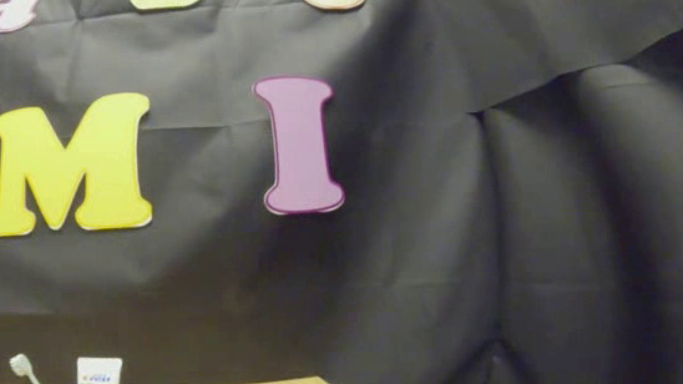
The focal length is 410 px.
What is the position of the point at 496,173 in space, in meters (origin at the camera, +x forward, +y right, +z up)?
(0.846, 0.348, 0.056)

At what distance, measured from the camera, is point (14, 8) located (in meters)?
0.73

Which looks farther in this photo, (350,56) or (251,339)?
(350,56)

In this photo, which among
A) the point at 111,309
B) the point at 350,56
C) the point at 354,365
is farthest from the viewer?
the point at 350,56

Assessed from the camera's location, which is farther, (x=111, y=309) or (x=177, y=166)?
(x=177, y=166)

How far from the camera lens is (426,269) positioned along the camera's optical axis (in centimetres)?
76.2

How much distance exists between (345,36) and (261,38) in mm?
196

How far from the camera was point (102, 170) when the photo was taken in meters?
0.66

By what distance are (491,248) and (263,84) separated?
1.961 ft

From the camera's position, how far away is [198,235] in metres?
0.66

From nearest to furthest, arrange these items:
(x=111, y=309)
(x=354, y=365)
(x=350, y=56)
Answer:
1. (x=111, y=309)
2. (x=354, y=365)
3. (x=350, y=56)

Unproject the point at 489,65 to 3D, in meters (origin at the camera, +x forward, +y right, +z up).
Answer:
(0.867, 0.368, 0.343)

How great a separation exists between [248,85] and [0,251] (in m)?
0.63

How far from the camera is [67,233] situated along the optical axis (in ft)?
1.98

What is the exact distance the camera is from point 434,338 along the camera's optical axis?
73.0 centimetres

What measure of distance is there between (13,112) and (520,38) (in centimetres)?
113.6

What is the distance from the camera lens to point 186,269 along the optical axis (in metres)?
0.64

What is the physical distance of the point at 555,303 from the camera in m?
0.68

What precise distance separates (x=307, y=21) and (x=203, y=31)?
0.25 meters

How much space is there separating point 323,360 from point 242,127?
0.52 metres

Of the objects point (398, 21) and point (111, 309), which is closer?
point (111, 309)

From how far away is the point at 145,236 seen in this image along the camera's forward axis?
0.64m

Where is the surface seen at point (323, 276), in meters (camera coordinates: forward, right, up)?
(0.720, -0.030, -0.172)
